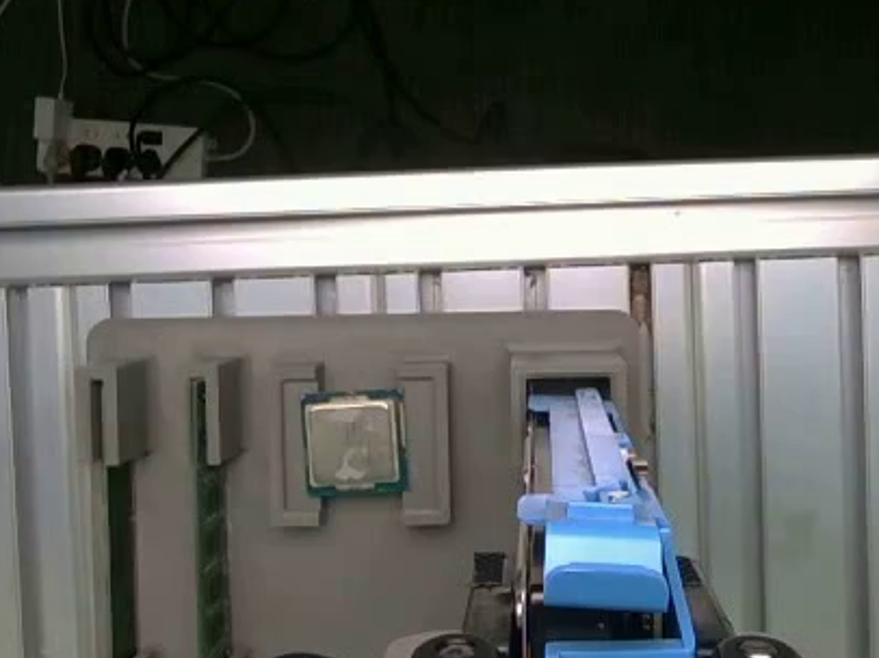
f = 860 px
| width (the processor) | 36 mm |
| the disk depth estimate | 195 mm |
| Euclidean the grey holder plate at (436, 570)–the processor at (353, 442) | 58 mm |
